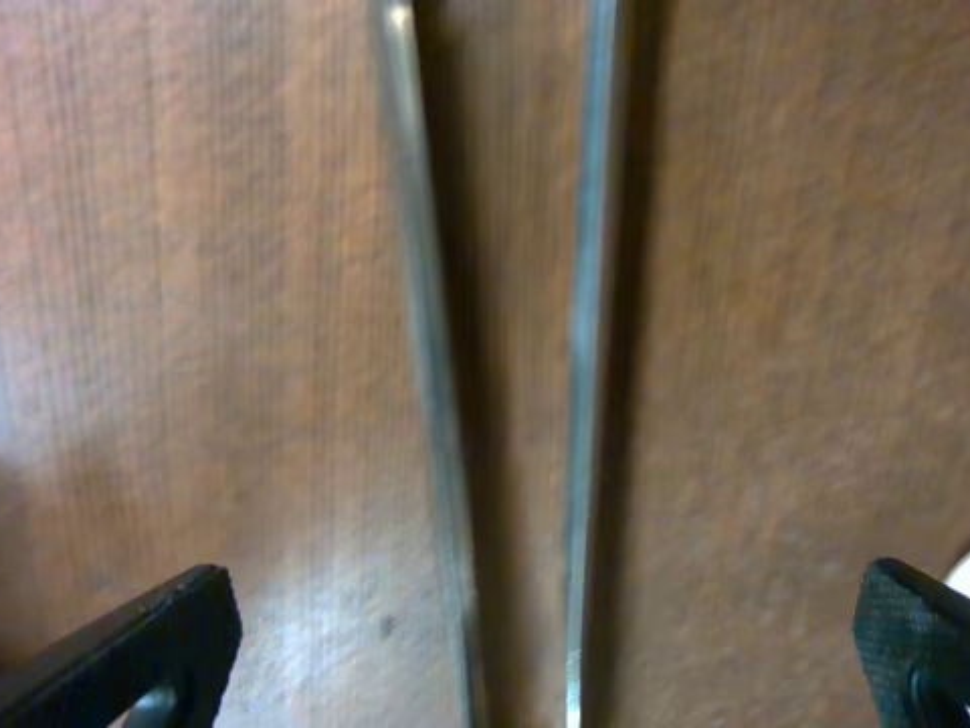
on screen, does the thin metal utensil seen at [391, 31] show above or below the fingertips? Above
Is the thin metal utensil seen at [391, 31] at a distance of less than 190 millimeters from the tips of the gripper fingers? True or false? True
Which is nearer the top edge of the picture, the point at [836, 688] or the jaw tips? The jaw tips
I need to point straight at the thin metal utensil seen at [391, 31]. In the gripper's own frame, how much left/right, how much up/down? Left by 25 millimeters / up by 74 millimeters
